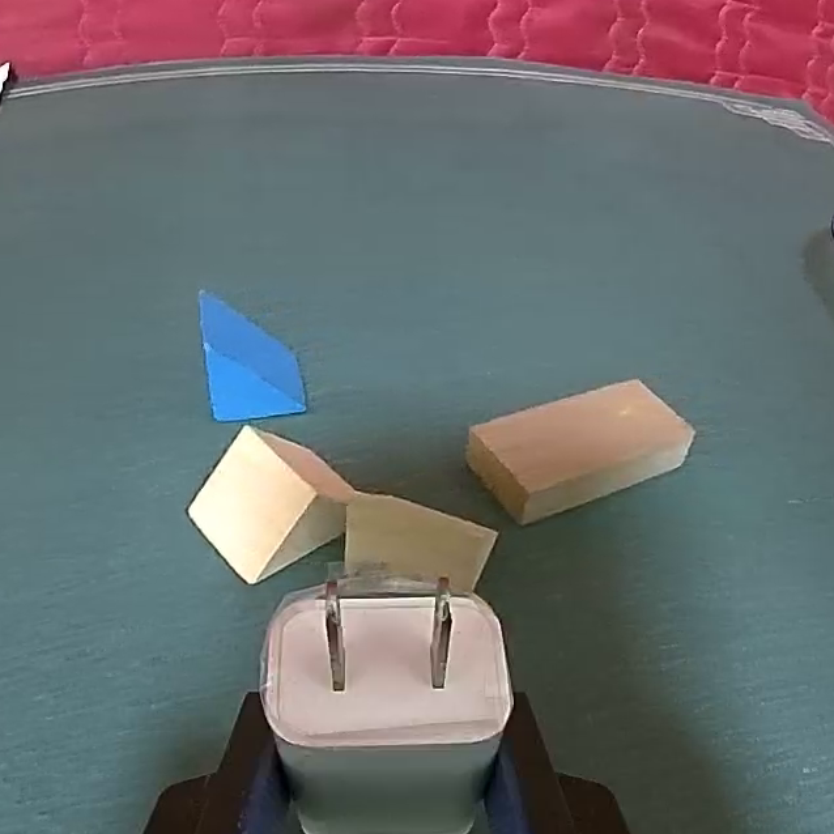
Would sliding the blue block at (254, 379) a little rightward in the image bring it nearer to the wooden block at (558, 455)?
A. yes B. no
A
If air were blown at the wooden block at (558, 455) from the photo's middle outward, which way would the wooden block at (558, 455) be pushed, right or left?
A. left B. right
B
